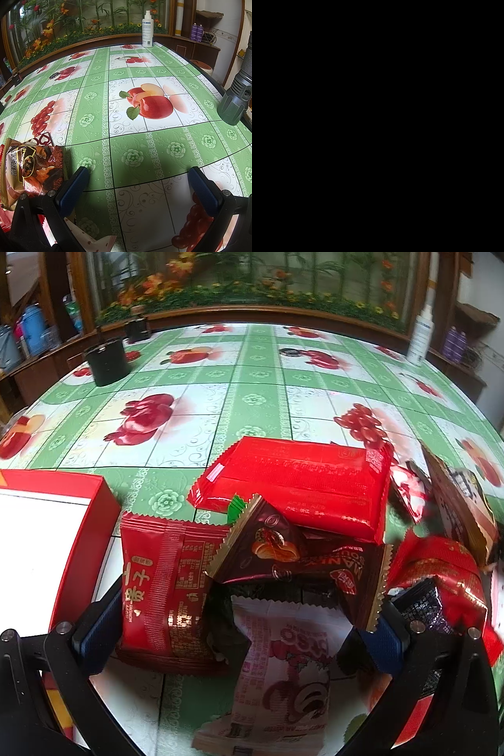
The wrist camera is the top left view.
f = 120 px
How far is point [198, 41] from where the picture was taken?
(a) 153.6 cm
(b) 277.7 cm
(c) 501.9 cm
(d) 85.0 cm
d
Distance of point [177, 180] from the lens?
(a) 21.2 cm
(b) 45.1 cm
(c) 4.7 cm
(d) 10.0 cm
d
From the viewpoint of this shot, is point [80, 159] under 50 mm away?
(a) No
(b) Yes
a
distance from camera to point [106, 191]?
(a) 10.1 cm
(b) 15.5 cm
a
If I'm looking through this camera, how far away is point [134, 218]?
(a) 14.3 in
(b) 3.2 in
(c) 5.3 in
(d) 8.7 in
b
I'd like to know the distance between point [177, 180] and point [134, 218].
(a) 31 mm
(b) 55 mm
b
